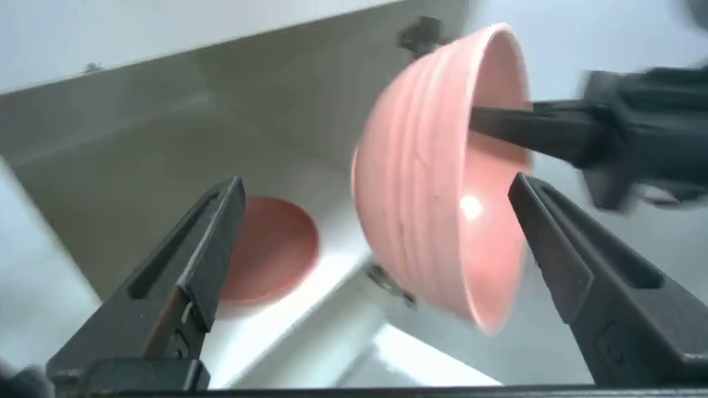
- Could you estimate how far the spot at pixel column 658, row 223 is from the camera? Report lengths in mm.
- about 348 mm
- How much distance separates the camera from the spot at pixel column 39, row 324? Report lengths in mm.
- about 148 mm
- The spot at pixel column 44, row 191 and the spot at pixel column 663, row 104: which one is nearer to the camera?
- the spot at pixel column 663, row 104
